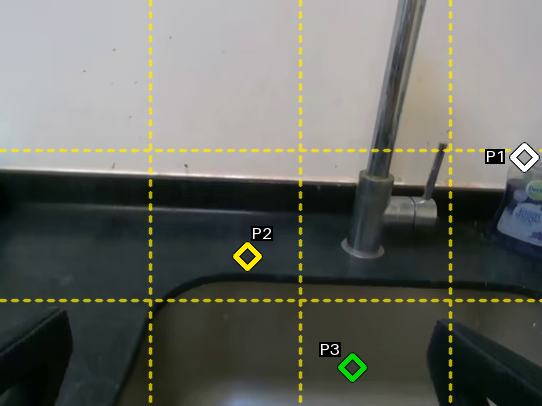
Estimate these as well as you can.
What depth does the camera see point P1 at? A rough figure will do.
Approximately 496 millimeters.
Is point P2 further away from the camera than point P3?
Yes.
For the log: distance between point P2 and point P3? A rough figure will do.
Approximately 152 millimeters.
